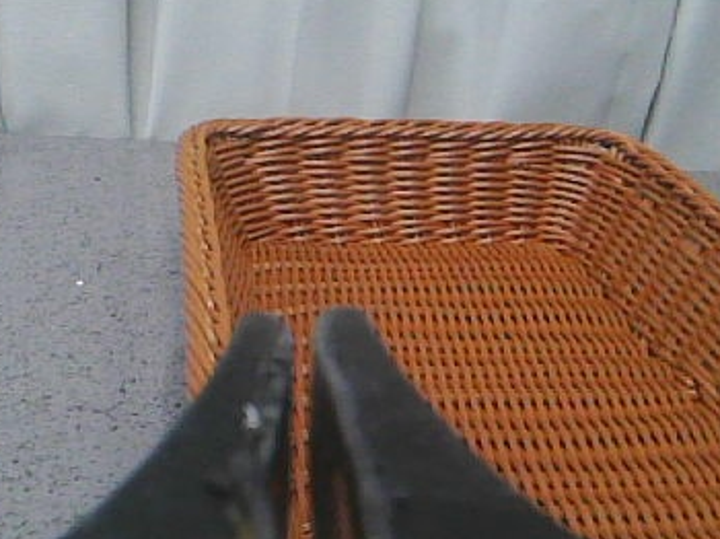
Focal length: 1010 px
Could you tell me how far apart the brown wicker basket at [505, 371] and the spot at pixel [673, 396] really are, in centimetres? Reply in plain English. Roughly 6.6 centimeters in a straight line.
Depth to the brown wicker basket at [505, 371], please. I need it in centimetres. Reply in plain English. Close to 42.5 centimeters.
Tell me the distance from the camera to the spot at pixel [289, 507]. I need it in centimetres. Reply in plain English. Maybe 7.3 centimeters.
